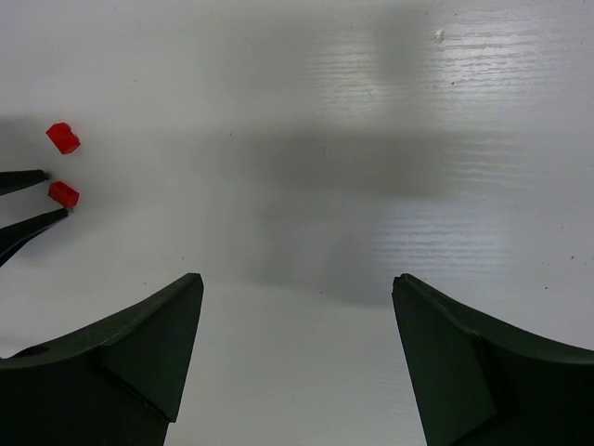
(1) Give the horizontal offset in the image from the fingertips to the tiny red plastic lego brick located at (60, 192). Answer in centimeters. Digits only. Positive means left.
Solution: 15.3
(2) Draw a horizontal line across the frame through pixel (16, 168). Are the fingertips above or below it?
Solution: below
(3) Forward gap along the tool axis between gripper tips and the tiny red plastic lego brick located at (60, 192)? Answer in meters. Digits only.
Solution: 0.090
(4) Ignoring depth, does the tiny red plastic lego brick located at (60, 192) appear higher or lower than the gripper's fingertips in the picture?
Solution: higher
